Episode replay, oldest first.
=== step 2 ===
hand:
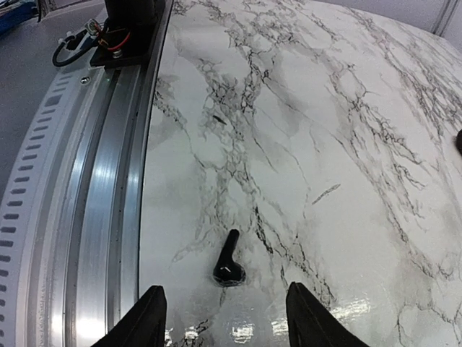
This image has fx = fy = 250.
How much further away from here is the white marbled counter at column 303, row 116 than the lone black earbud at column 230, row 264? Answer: by 7.8 cm
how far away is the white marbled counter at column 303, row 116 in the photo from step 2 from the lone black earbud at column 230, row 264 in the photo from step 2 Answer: Looks like 13.7 cm.
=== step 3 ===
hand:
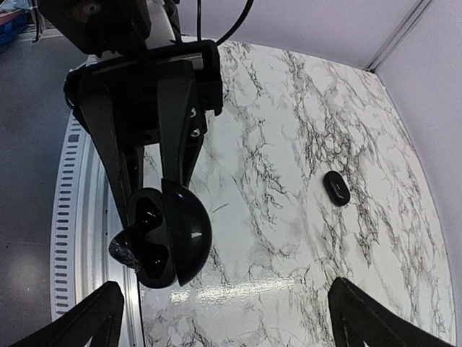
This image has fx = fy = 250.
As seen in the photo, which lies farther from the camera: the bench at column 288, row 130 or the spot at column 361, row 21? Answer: The farther one is the spot at column 361, row 21.
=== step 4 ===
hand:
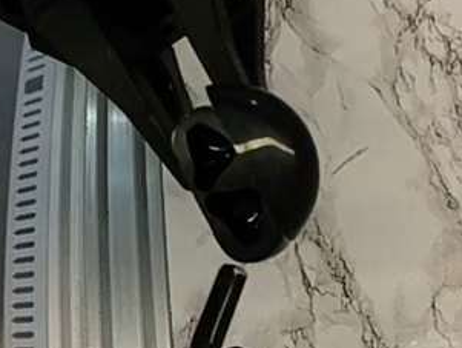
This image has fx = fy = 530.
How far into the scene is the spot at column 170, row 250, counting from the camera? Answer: 33.0 cm or so.
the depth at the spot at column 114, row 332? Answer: It's about 32.3 cm away.
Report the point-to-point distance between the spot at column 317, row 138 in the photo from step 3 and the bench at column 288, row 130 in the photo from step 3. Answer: Roughly 6.4 cm.
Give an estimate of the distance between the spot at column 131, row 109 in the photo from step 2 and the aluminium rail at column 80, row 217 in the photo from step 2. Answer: I'd say 10.1 cm.
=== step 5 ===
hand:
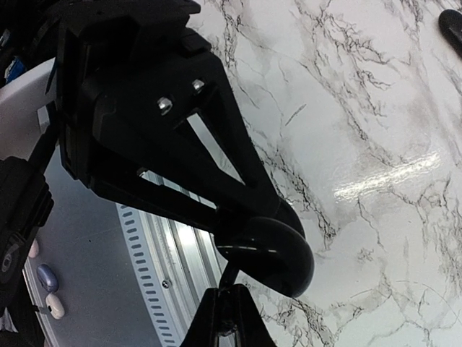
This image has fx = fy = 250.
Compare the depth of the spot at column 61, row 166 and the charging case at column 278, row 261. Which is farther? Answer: That would be the spot at column 61, row 166.
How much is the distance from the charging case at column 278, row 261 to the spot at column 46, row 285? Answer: Best guess: 48.6 cm.
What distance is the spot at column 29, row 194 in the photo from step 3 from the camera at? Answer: About 29.7 cm.
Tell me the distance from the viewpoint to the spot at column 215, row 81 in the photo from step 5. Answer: The spot at column 215, row 81 in the photo from step 5 sits about 10.5 cm away.
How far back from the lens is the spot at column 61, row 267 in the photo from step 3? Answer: Looks like 27.2 cm.
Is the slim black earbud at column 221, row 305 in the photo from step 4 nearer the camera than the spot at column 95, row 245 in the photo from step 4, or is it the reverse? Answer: Closer: the slim black earbud at column 221, row 305 in the photo from step 4
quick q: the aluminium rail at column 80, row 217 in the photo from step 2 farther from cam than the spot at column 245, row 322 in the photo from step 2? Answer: Yes.
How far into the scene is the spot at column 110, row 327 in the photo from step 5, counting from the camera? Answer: About 32.2 cm.
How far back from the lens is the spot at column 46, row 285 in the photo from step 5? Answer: Somewhere near 35.6 cm.
